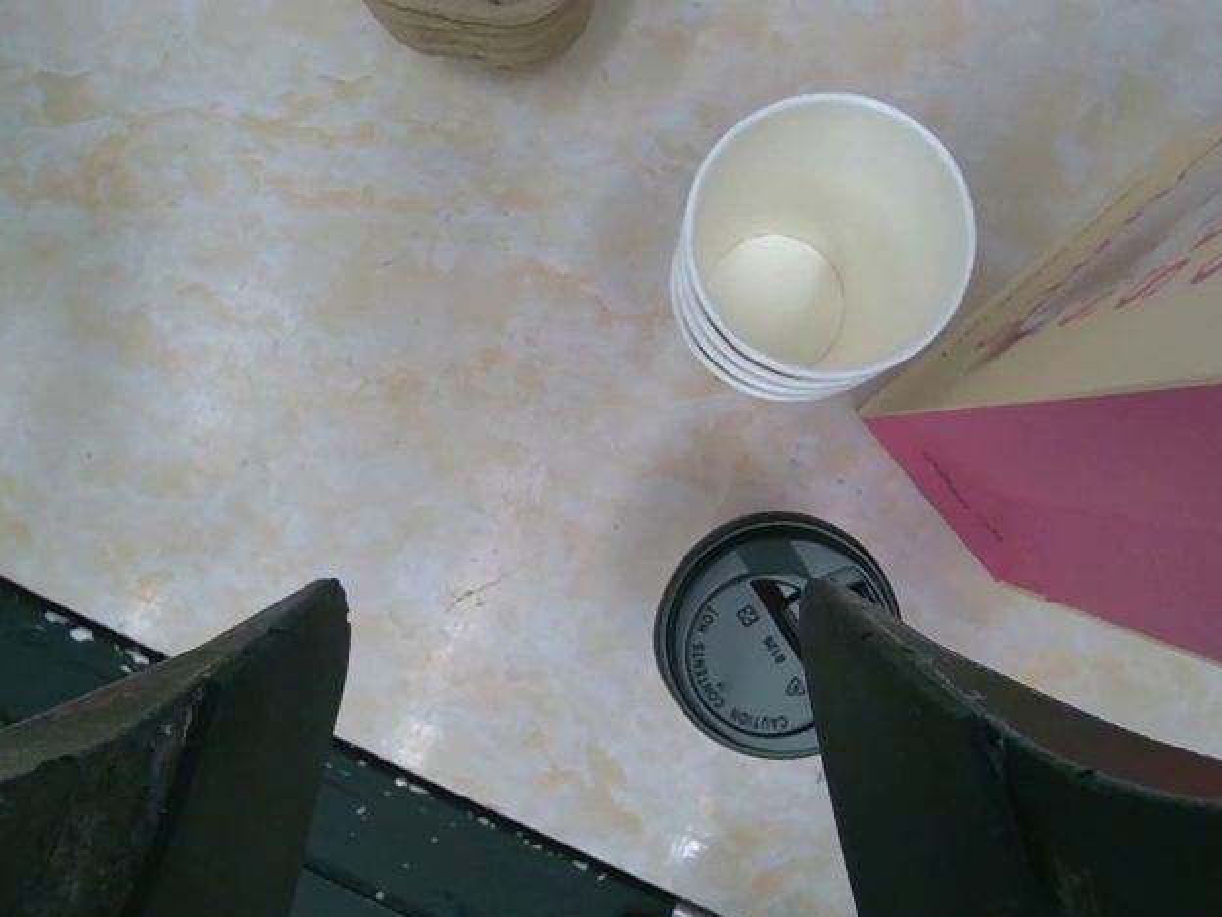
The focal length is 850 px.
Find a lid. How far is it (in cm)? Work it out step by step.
Pixel: (725, 627)
Edges: (705, 731), (827, 523)
Apparent size = √((827 − 705)² + (731 − 523)²) = 241 px
Actual size ≈ 8.7 cm
Depth = focal length × actual size ÷ apparent size = 850 × 8.7 ÷ 241 = 30.7 cm
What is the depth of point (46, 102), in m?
0.438
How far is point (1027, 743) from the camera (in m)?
0.077
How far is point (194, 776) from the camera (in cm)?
8.9
